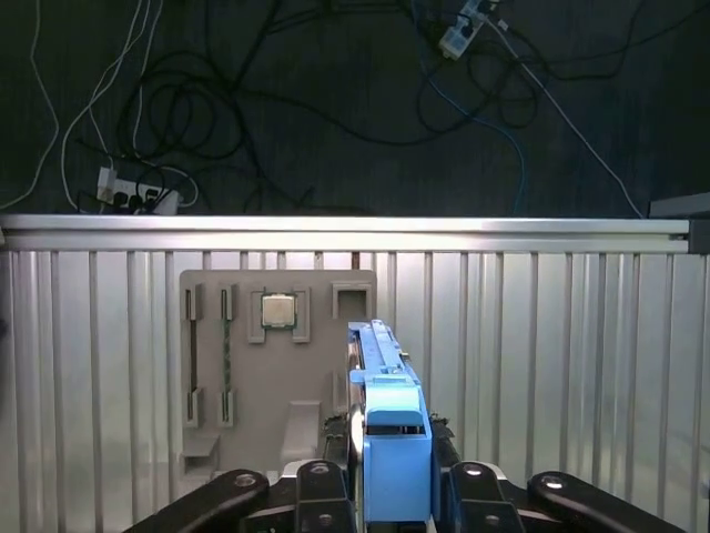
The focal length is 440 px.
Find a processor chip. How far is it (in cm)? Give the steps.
Pixel: (277, 305)
Endpoints: (279, 294), (279, 328)
Size in pixels = 328 - 294 = 34 px
True size ≈ 3.4 cm
Distance from the camera = focal length * true size / size in pixels = 440 * 3.4 / 34 = 44.0 cm
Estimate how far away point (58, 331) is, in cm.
46.1
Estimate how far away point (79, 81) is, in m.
1.250
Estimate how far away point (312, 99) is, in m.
1.264
